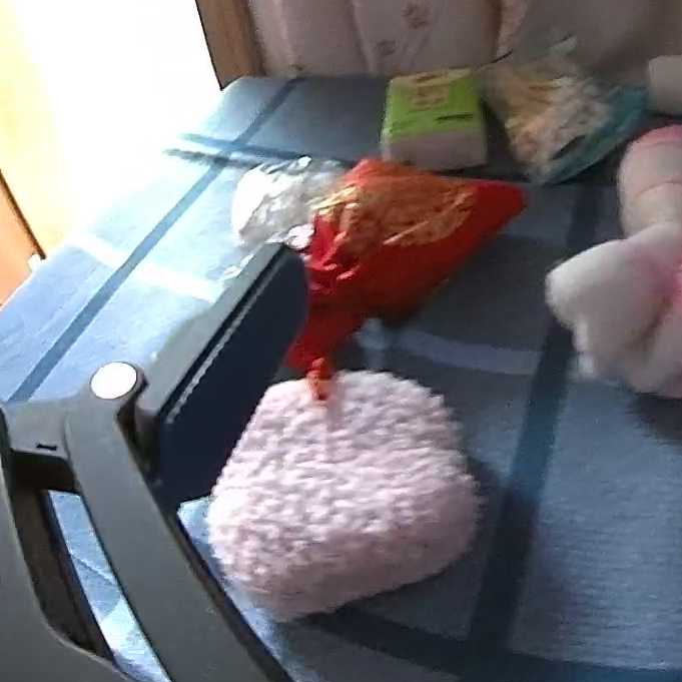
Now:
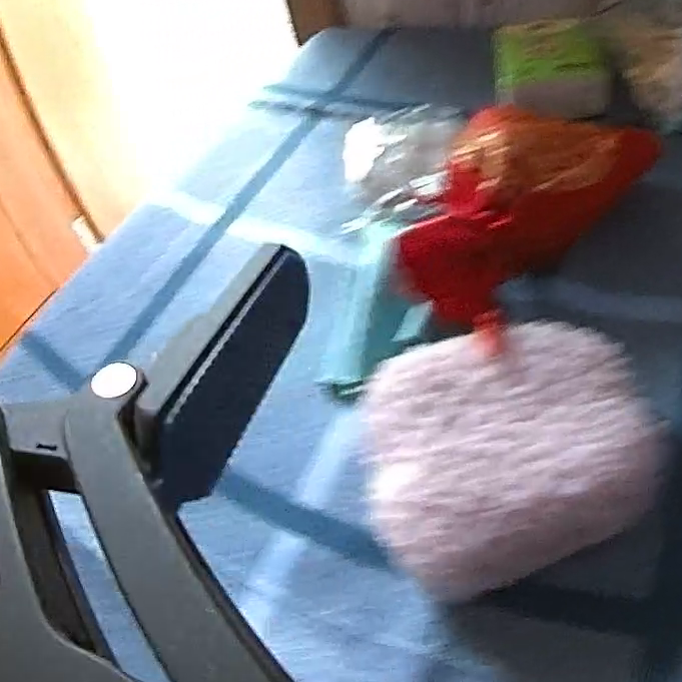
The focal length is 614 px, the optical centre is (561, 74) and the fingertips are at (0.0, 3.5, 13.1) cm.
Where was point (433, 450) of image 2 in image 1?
[258, 481]
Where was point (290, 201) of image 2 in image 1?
[189, 247]
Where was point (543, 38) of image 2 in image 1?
[429, 89]
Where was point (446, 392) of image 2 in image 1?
[276, 430]
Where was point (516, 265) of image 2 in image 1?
[367, 316]
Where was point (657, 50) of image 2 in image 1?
[533, 101]
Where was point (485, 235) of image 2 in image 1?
[330, 287]
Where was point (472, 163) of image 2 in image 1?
[332, 215]
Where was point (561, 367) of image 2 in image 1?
[381, 414]
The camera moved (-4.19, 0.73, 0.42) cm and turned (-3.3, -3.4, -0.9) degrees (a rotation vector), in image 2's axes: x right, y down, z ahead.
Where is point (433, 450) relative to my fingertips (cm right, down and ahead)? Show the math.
Match in image 1: (258, 481)
Lens distortion: too large to triangulate
Depth ≈ 12.3 cm
Right of the camera ≈ -3.0 cm
Down from the camera ≈ 8.9 cm
From the fingertips = (right, down, depth) - fingertips = (-3.0, 8.9, 12.3) - (0.0, 3.5, 13.1) = (-3.0, 5.4, -0.8) cm
Between the fingers? no
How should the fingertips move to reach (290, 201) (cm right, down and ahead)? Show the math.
Match in image 1: (189, 247)
Lens distortion: too large to triangulate
Depth ≈ 26.0 cm
Right of the camera ≈ -12.5 cm
Down from the camera ≈ 5.9 cm
From the fingertips = (right, down, depth) - fingertips = (-12.5, 5.9, 26.0) - (0.0, 3.5, 13.1) = (-12.5, 2.4, 12.9) cm
Between the fingers? no
